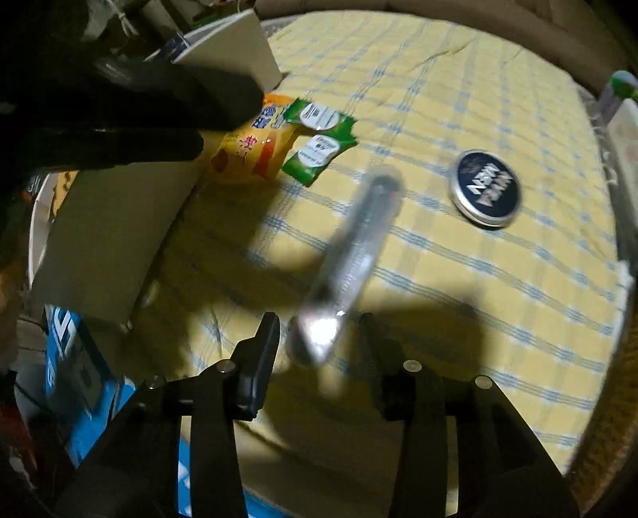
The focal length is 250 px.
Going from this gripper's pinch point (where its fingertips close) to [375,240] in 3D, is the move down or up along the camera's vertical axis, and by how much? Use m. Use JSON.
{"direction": "up", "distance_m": 0.048}

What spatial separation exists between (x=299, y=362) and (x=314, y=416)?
0.119 feet

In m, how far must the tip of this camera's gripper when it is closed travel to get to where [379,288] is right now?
0.044

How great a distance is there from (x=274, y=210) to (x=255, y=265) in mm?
44

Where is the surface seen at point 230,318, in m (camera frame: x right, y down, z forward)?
(-0.060, 0.042, 0.162)

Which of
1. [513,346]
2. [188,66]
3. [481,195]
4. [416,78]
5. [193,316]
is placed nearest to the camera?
[188,66]

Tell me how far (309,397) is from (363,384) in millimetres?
34

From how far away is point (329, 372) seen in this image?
13.6cm

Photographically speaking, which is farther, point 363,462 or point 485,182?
point 485,182

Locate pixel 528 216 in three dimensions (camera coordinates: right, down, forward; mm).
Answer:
(156, -30, 131)

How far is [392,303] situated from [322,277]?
0.047 metres

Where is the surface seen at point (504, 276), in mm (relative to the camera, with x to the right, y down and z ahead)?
(121, 13, 126)

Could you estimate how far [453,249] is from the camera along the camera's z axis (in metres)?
0.141

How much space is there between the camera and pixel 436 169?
0.160 metres

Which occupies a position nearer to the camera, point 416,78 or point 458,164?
point 458,164

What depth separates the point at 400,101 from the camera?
0.189 m

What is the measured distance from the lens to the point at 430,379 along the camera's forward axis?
65 mm

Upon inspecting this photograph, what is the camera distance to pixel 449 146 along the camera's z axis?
0.163 metres

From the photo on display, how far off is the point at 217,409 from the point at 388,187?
16.3 cm

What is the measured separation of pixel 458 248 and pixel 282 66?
1.003ft

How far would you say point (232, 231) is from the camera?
184 mm

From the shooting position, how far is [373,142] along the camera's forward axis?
0.180 meters

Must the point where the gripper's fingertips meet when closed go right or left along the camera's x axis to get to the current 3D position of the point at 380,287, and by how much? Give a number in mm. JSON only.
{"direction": "right", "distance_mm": 37}

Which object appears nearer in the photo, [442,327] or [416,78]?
[442,327]

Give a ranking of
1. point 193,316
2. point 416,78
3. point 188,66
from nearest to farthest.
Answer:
point 188,66 < point 193,316 < point 416,78

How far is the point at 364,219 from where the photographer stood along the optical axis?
6.37 inches

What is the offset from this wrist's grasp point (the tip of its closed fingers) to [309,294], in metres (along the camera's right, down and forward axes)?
(-0.006, -0.013, 0.025)
